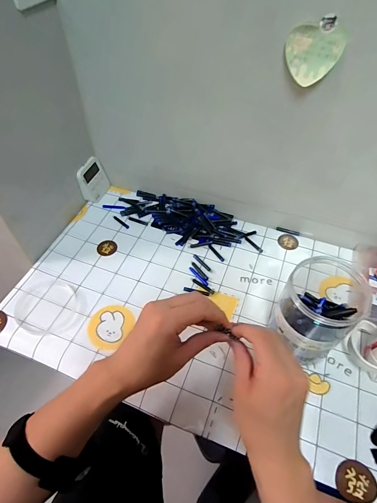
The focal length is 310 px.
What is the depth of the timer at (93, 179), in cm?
69.6
